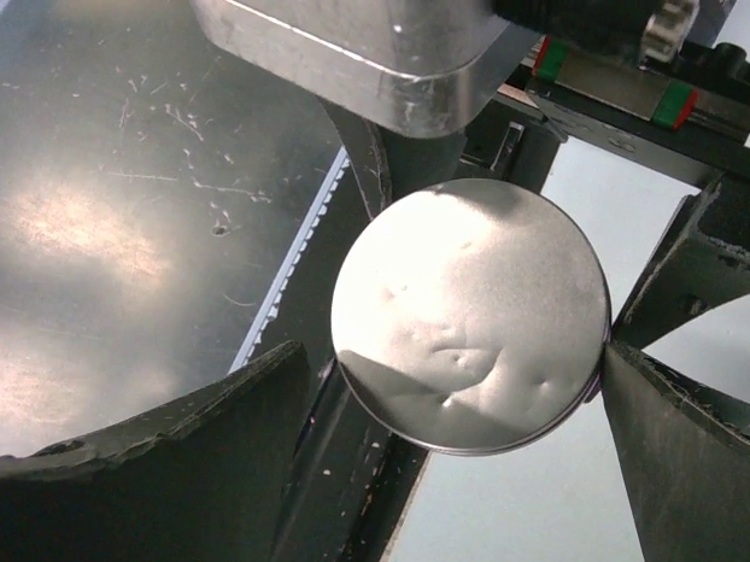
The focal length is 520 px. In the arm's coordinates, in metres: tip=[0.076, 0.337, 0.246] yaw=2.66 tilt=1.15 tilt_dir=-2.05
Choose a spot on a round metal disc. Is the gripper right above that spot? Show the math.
Round metal disc: at (470, 312)
Spot straight below the gripper: (451, 352)
Error right in the picture ≈ 0.006 m
Error up in the picture ≈ 0.011 m
Picture right, in the arm's axes = (cos(yaw), sin(yaw)) = (cos(2.66), sin(2.66)) = (-0.886, 0.463)
Picture up, in the arm's axes = (-sin(yaw), cos(yaw)) = (-0.463, -0.886)
Move = error right × picture right + error up × picture up = 0.006 × (-0.886, 0.463) + 0.011 × (-0.463, -0.886) = (-0.010, -0.007) m
New position = tip + move = (0.076, 0.337) + (-0.010, -0.007) = (0.066, 0.330) m
Length of the move = √((-0.010)² + (-0.007)²) = 0.012 m
Lined up (within 0.02 m)? 0.012 < 0.02, so yes
